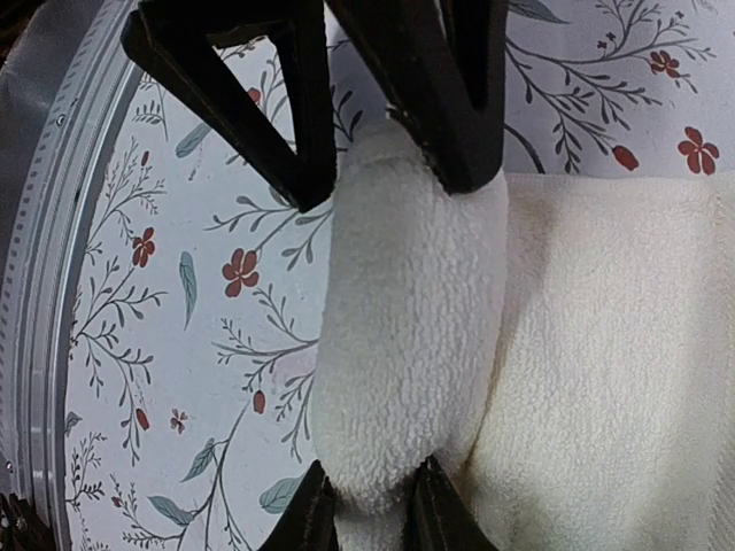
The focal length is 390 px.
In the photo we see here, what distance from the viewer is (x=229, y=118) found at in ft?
0.31

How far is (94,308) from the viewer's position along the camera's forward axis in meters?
0.17

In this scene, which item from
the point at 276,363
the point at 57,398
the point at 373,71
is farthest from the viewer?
the point at 57,398

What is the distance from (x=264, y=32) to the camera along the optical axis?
10.5 cm

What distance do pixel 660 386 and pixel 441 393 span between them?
60mm

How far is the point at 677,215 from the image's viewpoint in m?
0.09

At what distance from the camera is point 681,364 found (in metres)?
0.08

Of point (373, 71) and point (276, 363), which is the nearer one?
point (373, 71)

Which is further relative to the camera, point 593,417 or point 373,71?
point 593,417

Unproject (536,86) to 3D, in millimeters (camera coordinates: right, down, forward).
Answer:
(57, -63, 114)

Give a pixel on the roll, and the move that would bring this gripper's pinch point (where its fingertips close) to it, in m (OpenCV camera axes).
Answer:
[408,332], offset (0.006, -0.041, -0.017)

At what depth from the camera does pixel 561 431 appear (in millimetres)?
86

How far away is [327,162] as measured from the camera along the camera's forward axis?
0.12 meters

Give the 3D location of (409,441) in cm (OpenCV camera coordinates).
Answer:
(0.8, 3.5, 7.6)

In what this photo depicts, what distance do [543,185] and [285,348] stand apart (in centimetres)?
9.9

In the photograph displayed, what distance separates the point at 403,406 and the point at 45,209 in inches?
11.13

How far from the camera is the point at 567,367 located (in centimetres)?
8.9

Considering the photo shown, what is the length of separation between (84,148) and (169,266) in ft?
0.45
